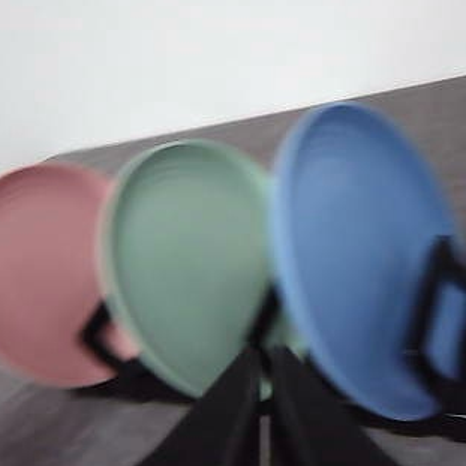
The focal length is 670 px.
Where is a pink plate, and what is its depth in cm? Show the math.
Location: (26, 283)
Edges: (28, 167), (35, 380)
Span in the image = sqrt((35 - 28)^2 + (380 - 167)^2) = 213 px
True span: about 18.3 cm
Depth = focal length * true span / span in the image = 670 * 18.3 / 213 = 57.6 cm
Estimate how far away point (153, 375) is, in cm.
56.4
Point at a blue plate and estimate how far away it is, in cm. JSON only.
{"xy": [358, 218], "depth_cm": 45.0}
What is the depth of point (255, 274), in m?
0.54
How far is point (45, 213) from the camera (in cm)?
61.2
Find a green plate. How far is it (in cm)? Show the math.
Location: (185, 261)
Edges: (181, 141), (190, 394)
Span in the image = sqrt((190 - 181)^2 + (394 - 141)^2) = 253 px
True span: about 18.5 cm
Depth = focal length * true span / span in the image = 670 * 18.5 / 253 = 49.0 cm
